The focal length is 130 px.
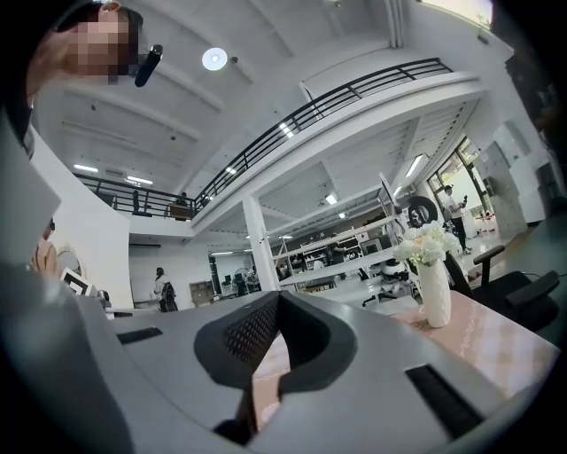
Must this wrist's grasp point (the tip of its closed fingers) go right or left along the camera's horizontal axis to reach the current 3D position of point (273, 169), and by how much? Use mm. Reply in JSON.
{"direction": "left", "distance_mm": 137}

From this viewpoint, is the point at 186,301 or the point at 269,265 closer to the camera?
the point at 269,265

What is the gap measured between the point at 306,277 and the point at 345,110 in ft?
8.445

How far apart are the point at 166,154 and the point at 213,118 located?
2506 millimetres

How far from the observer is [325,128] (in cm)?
167.0

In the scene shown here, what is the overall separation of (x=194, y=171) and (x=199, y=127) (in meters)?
1.703

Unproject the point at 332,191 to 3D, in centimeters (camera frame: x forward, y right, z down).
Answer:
(366.9, 147.3, -97.6)

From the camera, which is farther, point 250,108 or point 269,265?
point 250,108

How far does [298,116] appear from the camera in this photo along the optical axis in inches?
92.50

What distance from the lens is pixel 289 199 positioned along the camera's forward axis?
364.3 cm

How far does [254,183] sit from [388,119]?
237.9 cm

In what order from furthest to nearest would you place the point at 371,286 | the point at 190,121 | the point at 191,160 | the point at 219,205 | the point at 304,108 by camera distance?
the point at 191,160, the point at 190,121, the point at 219,205, the point at 304,108, the point at 371,286

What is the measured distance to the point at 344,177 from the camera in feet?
10.147

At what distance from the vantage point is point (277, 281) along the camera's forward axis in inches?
82.53

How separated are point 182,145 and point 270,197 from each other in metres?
4.476

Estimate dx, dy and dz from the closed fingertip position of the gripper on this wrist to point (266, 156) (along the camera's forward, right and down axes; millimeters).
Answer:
(2082, -265, -1250)

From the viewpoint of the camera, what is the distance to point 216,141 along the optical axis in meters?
3.662

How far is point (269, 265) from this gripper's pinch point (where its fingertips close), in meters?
2.157

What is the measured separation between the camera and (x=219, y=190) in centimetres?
364.6

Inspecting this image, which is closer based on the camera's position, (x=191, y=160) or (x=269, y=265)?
(x=269, y=265)

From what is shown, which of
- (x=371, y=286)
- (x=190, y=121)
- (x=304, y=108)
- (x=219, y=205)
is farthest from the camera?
(x=190, y=121)

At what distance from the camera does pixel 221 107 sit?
11.266 feet

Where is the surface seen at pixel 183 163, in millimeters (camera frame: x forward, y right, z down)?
(4945, -4418, -2765)

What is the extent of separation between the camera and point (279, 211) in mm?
4325

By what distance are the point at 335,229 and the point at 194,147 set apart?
23.091ft

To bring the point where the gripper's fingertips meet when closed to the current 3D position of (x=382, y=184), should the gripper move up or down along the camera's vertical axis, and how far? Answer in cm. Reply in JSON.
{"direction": "up", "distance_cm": 55.8}

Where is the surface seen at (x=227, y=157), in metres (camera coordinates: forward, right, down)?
(5.536, -2.506, -3.104)
